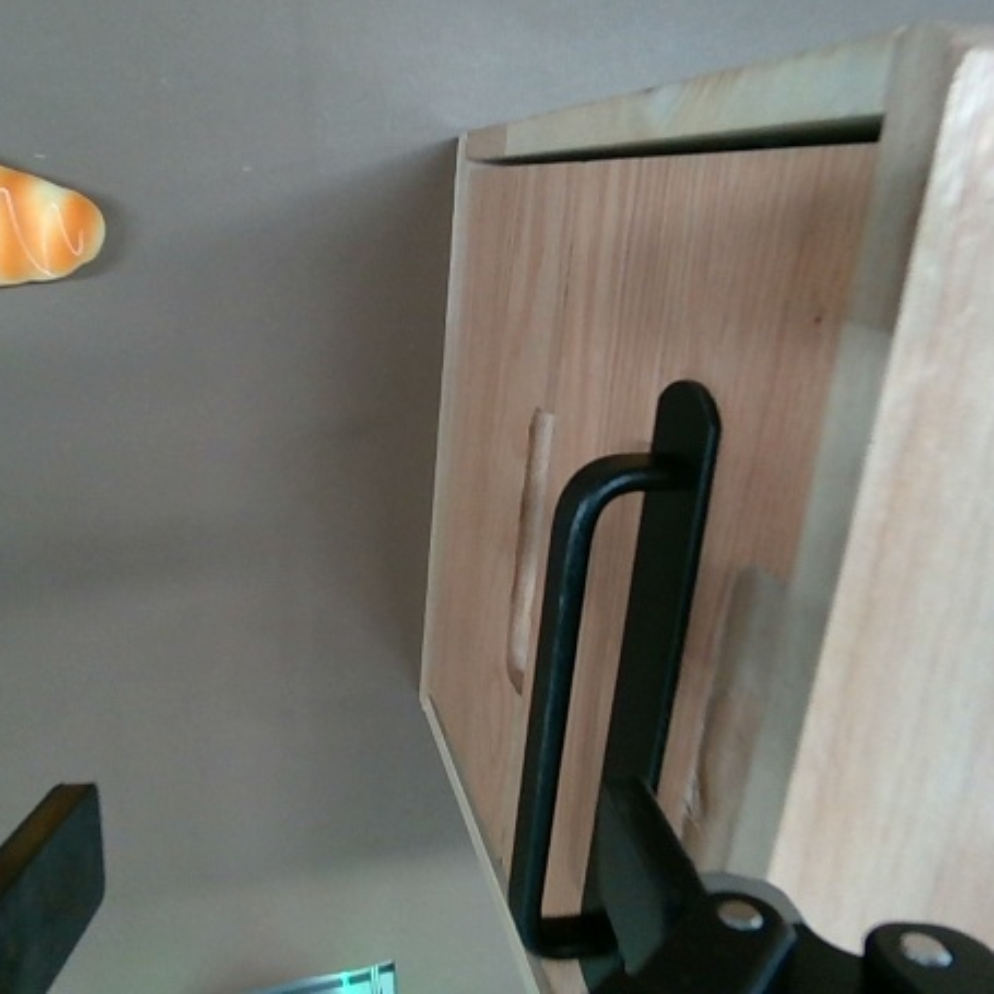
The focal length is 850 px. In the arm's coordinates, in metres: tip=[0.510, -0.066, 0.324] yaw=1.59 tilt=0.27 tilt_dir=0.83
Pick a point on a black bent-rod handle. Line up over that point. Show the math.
Black bent-rod handle: at (652, 634)
Spot straight below the gripper: (266, 384)
Gap right in the picture ≈ 0.096 m
Gap up in the picture ≈ -0.020 m
Picture right, in the arm's axes = (cos(yaw), sin(yaw)) = (cos(1.59), sin(1.59)) = (-0.019, 1.000)
Picture up, in the arm's axes = (-sin(yaw), cos(yaw)) = (-1.000, -0.019)
Move = gap right · picture right + gap up · picture up = 0.096 · (-0.019, 1.000) + (-0.020) · (-1.000, -0.019) = (0.018, 0.096) m
Goal = tip + move = (0.510, -0.066) + (0.018, 0.096) = (0.528, 0.030) m
Length of the move = √(0.018² + 0.096²) = 0.098 m
Lined up already (within 0.02 m)? 0.098 ≥ 0.02, so no
